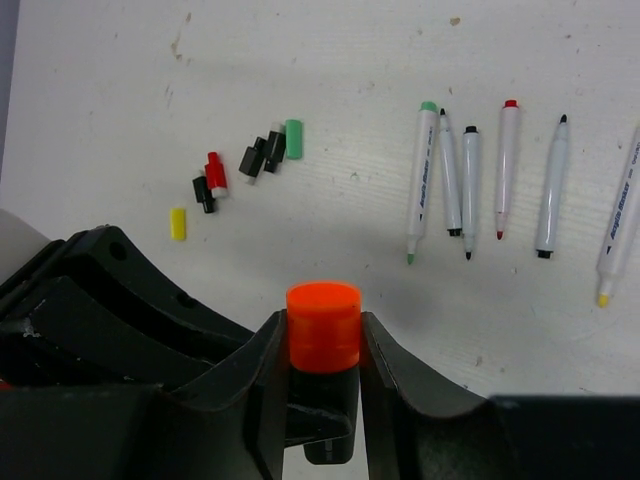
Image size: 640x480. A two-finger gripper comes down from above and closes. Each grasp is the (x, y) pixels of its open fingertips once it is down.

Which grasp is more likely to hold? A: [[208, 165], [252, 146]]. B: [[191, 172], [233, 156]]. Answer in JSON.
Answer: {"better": "B", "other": "blocked"}

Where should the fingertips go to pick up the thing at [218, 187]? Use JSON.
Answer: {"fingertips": [[192, 191], [234, 175]]}

